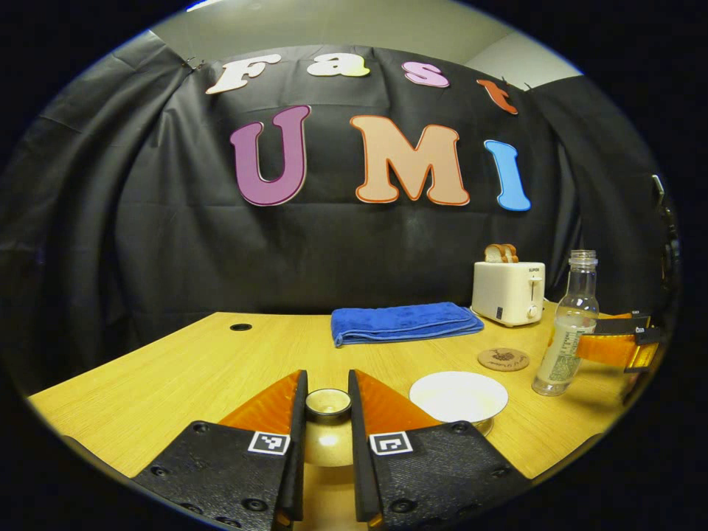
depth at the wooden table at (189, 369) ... 24.8 cm
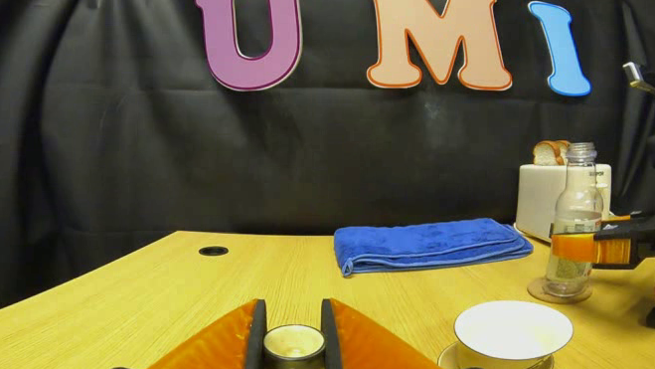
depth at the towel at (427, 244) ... 52.1 cm
